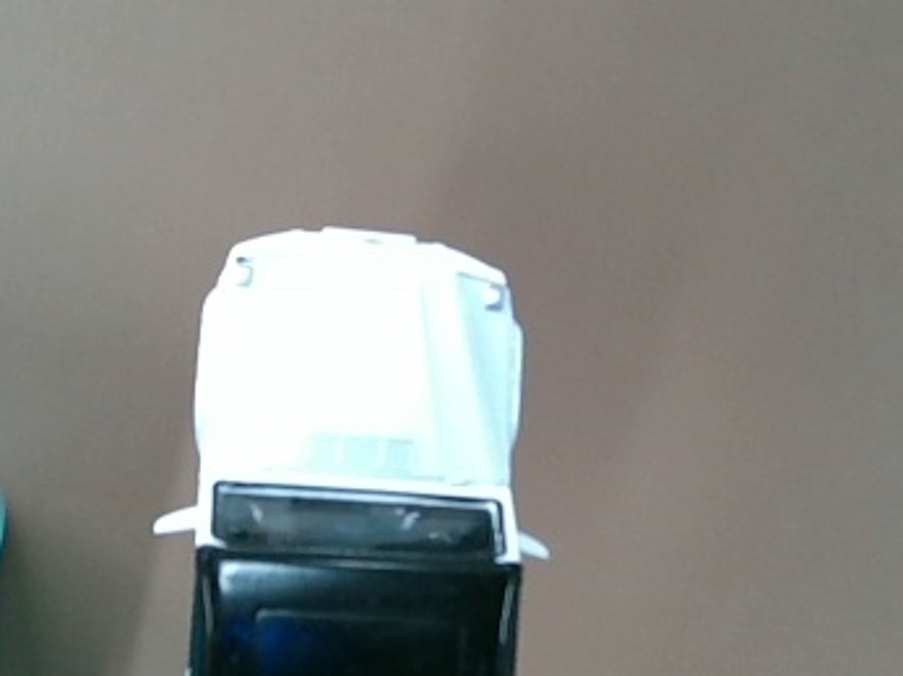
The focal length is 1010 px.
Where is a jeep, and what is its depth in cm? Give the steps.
Location: (360, 393)
Edges: (193, 638), (513, 638)
Span in the image = 513 - 193 = 320 px
Actual span: about 4.1 cm
Depth = focal length * actual span / span in the image = 1010 * 4.1 / 320 = 12.9 cm
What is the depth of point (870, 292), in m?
0.363
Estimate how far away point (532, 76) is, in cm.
33.7
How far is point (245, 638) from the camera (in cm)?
12.6
